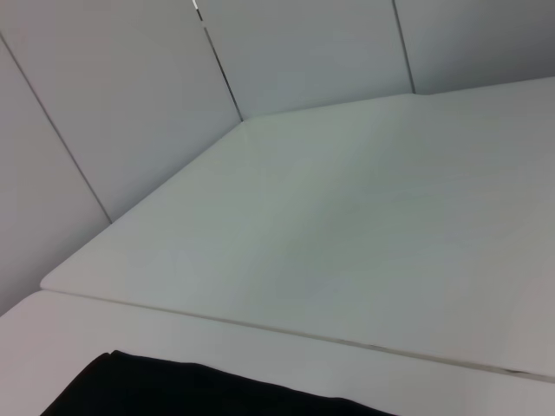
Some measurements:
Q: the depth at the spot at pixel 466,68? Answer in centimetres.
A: The depth is 87.4 centimetres.
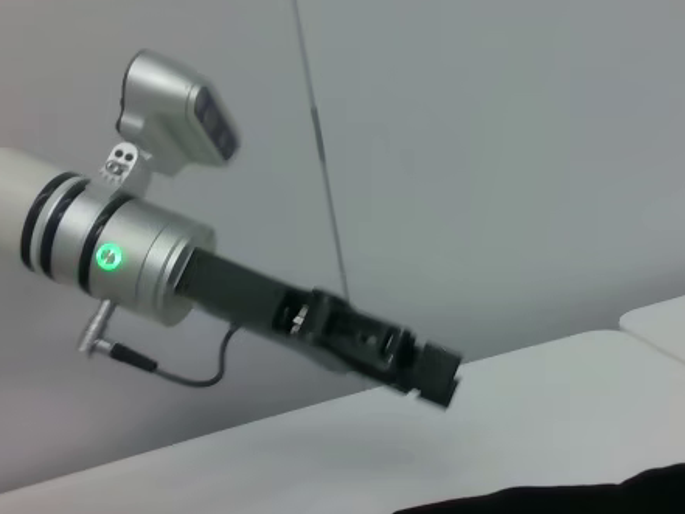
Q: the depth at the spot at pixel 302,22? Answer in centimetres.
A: The depth is 72.5 centimetres.
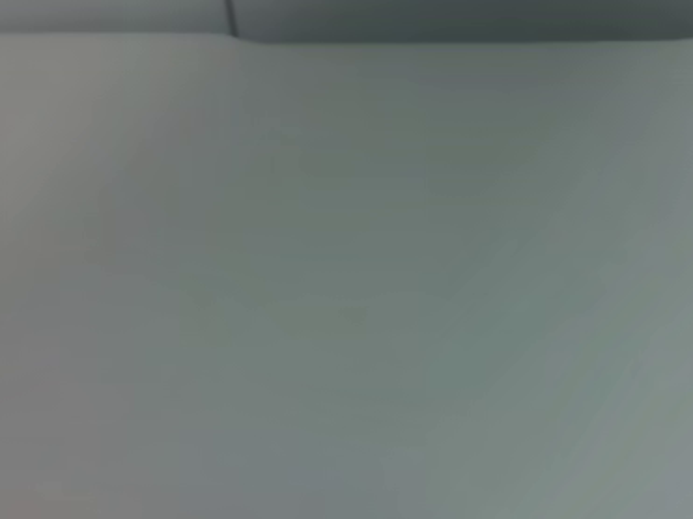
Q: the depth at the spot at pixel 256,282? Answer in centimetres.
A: The depth is 55.5 centimetres.
